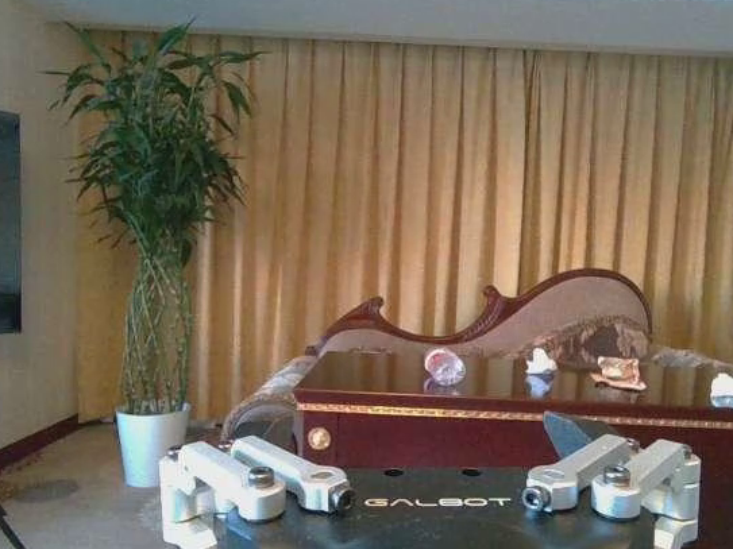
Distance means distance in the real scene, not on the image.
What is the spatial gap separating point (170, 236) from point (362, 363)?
1.564 m

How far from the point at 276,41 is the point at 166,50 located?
95.6 centimetres

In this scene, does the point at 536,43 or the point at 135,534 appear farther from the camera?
the point at 536,43

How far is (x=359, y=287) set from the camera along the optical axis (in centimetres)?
317.1

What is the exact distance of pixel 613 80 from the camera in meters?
3.116

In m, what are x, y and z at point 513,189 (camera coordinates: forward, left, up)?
(3.087, -0.861, 0.496)

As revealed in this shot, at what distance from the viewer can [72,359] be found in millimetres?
3193

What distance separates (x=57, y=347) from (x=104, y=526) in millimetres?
1338

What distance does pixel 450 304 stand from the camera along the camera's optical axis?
3150 millimetres

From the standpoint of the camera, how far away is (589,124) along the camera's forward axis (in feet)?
10.254

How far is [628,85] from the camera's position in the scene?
310.8 centimetres

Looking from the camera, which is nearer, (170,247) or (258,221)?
(170,247)

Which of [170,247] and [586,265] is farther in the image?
[586,265]

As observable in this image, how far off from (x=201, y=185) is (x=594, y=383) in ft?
6.444

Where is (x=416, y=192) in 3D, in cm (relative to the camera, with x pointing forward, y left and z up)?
(314.7, -29.8, 48.3)

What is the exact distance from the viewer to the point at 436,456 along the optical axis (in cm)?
102.6

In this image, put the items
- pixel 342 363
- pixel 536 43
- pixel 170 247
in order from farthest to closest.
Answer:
pixel 536 43 → pixel 170 247 → pixel 342 363

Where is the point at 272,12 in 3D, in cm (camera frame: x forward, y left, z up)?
(276.1, 47.3, 132.0)

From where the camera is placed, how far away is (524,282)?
3.135 m

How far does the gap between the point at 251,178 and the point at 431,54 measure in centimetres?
127.6

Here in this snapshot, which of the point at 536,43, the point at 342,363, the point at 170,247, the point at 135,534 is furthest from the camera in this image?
the point at 536,43

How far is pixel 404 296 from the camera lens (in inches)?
124.31

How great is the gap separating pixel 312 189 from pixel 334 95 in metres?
0.564
